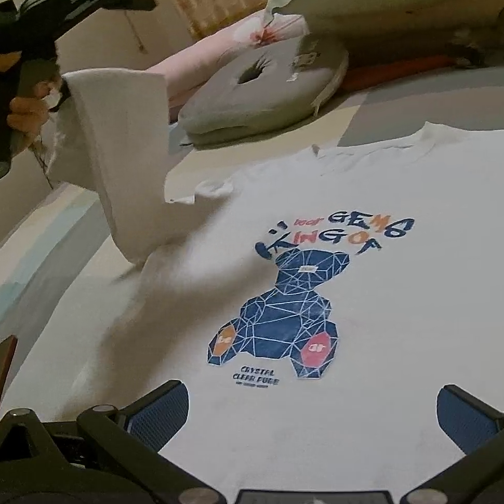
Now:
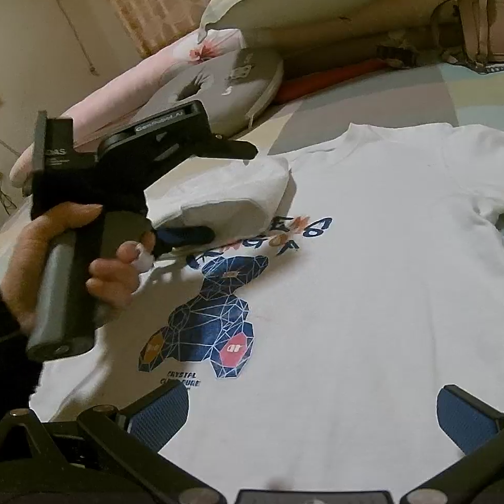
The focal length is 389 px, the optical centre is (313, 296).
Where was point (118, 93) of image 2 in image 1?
[173, 72]
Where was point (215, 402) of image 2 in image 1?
[295, 403]
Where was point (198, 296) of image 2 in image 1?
[274, 290]
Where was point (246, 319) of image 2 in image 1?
[328, 318]
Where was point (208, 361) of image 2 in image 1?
[288, 359]
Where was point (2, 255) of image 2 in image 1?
[46, 228]
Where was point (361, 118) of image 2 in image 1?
[434, 117]
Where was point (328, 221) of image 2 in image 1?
[410, 222]
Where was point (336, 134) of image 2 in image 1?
[410, 131]
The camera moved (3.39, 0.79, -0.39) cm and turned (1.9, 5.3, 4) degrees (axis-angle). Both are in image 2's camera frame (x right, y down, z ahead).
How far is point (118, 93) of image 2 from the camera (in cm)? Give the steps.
Same point in image 1: (173, 72)
Lens distortion: too large to triangulate
Estimated depth ≈ 82.0 cm
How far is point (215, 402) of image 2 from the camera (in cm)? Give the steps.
Same point in image 1: (295, 403)
Lens distortion: too large to triangulate
Estimated depth ≈ 22.7 cm
